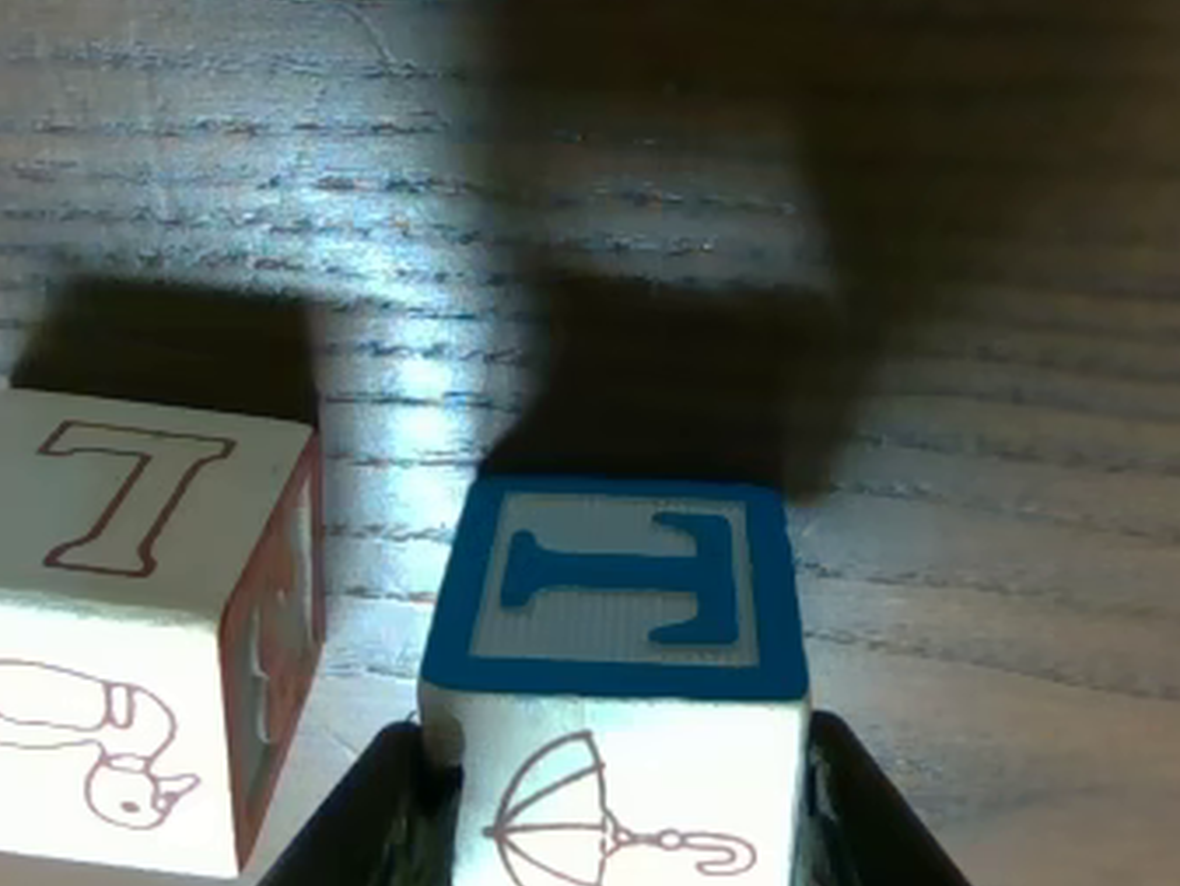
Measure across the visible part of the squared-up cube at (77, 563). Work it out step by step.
Physical span ≈ 4.0 cm
Edges: (42, 852), (97, 400)
Span in the image = √((97 − 42)² + (852 − 400)²) = 455 px
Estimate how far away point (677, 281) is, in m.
0.099
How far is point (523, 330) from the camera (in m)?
0.103
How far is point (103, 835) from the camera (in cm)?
9.3
